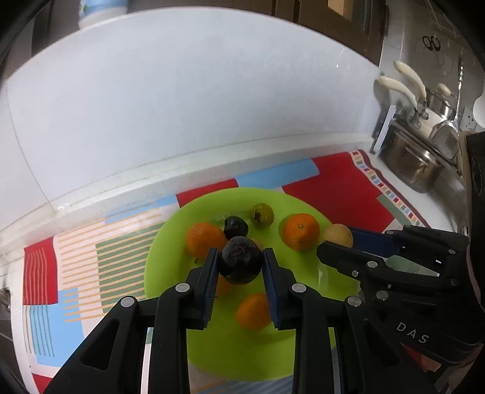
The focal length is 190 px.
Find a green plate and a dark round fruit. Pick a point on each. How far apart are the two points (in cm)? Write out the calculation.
Green plate: pixel (229, 352), depth ~ 11.9 cm
Dark round fruit: pixel (241, 260), depth ~ 9.9 cm
Offset across the image ~ 9.2 cm
Depth offset = 11.9 - 9.9 = 2.0 cm
Total distance = sqrt(offset across the image**2 + depth offset**2) = sqrt(9.2**2 + 2.0**2) = 9.4 cm
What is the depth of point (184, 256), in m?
0.180
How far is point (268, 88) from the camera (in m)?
0.208
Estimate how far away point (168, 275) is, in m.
0.161
